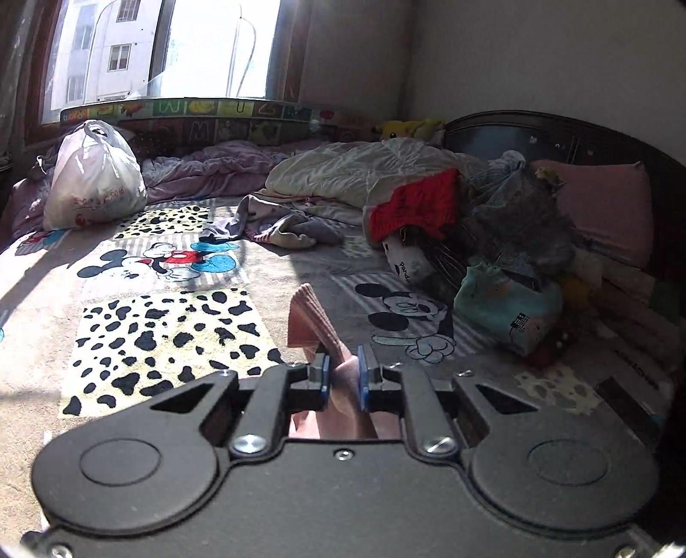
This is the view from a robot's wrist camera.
(1) Can you tell me which is farther away, pixel column 416, row 124 or the white plastic bag at column 94, row 176?
Solution: pixel column 416, row 124
(2) Pixel column 127, row 399 is how far from the camera in mm?
Solution: 290
(3) Find the real distance, not the image one, between the white plastic bag at column 94, row 176 and the blanket at column 172, row 326. Answer in mm.
Solution: 732
(4) Is the blanket at column 172, row 326 at less than 180 mm from the camera?
Solution: No.
